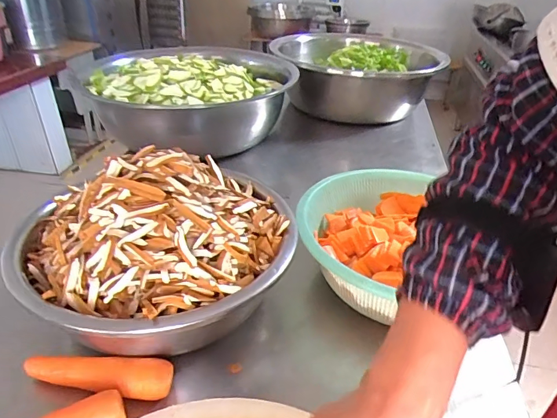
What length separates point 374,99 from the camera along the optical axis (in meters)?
1.320

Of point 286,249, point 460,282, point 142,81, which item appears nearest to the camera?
point 460,282

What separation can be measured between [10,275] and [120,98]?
1.824 feet

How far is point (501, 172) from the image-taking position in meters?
0.294

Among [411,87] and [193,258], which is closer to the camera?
[193,258]

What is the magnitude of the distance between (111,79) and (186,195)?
0.683 meters

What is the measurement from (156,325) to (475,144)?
1.137 feet

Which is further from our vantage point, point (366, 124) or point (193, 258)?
point (366, 124)

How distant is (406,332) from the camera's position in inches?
11.63

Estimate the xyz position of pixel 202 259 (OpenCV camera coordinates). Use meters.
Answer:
(-0.092, 0.061, 0.521)

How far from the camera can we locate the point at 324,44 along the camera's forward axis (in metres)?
1.612

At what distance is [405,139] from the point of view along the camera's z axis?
4.041ft

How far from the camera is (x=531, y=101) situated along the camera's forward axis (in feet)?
0.908

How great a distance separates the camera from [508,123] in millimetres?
288

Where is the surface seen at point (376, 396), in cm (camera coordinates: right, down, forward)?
(6.5, 12.5, 28.6)

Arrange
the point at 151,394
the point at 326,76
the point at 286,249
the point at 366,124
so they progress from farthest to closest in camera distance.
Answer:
the point at 366,124, the point at 326,76, the point at 286,249, the point at 151,394

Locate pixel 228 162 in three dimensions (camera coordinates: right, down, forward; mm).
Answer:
(-125, -117, 1076)

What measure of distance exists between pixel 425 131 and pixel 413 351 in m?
1.108

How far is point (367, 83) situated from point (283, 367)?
0.951 m

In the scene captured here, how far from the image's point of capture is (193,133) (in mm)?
988

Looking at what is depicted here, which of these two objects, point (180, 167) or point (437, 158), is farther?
point (437, 158)

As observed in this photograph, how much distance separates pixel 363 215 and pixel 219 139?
1.501ft

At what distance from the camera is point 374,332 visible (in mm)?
623
